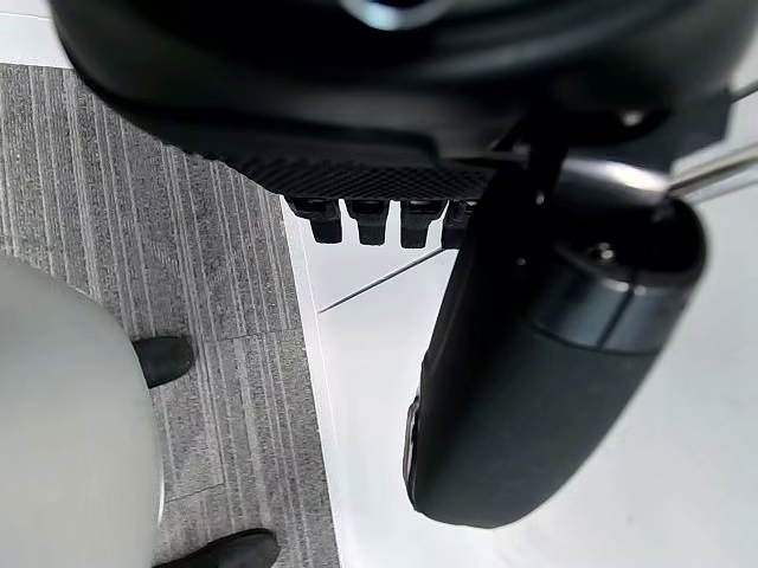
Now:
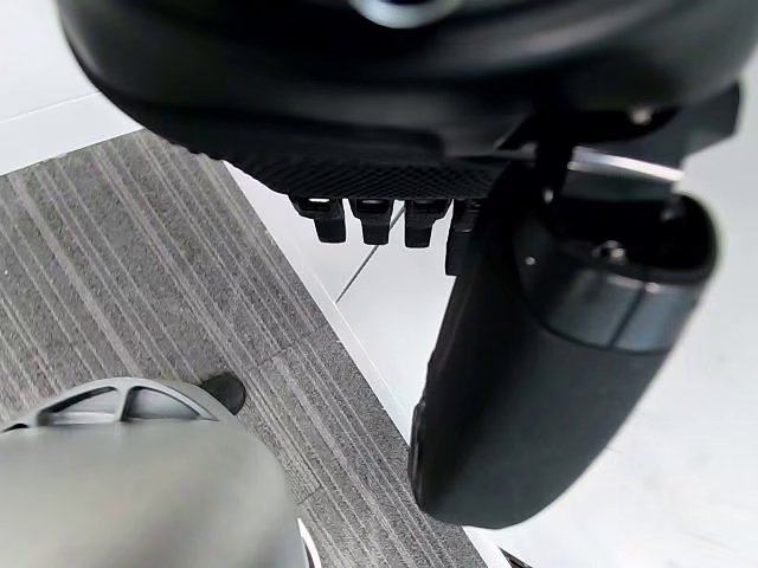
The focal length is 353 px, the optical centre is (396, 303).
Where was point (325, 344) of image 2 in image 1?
[289, 347]
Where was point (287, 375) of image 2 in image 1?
[240, 362]
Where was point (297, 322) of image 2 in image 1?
[273, 315]
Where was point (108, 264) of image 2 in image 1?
[119, 189]
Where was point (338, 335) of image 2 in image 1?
[306, 343]
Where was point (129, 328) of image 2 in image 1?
[111, 256]
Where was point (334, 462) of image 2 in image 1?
[248, 464]
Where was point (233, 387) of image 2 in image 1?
[182, 351]
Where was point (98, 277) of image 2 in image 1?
[104, 197]
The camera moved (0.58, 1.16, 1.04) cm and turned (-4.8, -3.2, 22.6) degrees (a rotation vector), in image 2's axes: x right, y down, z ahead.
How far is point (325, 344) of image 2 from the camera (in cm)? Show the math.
Match in image 1: (289, 347)
Lens distortion: small
With the camera's turn undone = (289, 347) rotated by (4.8, 3.2, -22.6) degrees = (329, 350)
Disparity in y = 350 − 344 = 6 px, too small to triangulate
Depth ≈ 59.9 cm
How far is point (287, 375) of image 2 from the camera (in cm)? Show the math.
Match in image 1: (240, 362)
Lens distortion: small
With the camera's turn undone = (240, 362) rotated by (4.8, 3.2, -22.6) degrees = (292, 381)
Disparity in y = 381 − 375 = 6 px, too small to triangulate
Depth ≈ 57.1 cm
